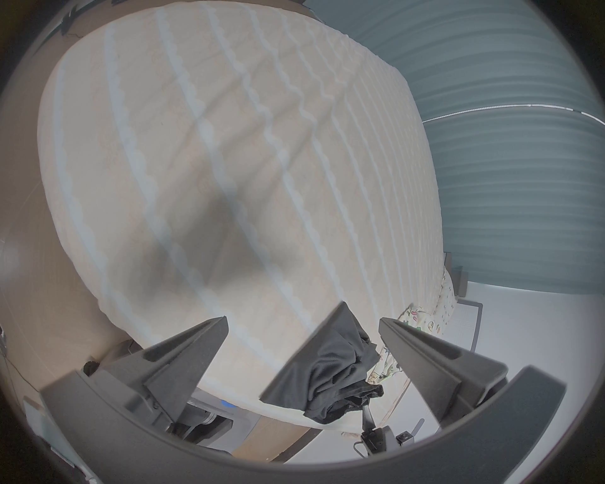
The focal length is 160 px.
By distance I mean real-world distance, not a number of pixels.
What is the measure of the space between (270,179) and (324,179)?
8.9 cm

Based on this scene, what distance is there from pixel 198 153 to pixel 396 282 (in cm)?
52.1

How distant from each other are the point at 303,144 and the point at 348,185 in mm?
105

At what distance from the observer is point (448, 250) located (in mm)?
1394

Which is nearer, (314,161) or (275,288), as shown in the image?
(275,288)

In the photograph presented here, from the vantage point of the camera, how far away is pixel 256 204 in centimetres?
17.4

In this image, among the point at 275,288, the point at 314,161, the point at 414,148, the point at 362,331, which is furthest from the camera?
the point at 414,148

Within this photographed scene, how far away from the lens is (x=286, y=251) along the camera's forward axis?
0.201 m

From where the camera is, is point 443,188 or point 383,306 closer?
point 383,306

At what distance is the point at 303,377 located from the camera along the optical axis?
0.202 metres

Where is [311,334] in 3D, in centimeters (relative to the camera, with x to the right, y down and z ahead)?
(1.7, 14.5, 23.7)

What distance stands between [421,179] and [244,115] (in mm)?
754

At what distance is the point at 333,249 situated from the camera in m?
0.253

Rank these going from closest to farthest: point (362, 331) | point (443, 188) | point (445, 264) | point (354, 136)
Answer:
point (354, 136) → point (362, 331) → point (443, 188) → point (445, 264)

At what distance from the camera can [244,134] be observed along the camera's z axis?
0.156 meters

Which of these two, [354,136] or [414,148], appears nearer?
[354,136]

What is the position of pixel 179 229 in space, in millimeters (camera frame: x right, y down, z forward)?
(-111, -11, 129)

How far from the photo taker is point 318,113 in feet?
0.714

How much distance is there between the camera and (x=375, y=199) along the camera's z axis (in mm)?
324

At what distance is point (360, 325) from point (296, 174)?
12.61 inches

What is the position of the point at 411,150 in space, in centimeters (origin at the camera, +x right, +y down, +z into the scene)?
(42.5, -35.6, 50.8)

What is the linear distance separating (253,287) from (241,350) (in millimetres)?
81

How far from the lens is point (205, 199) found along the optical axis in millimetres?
141
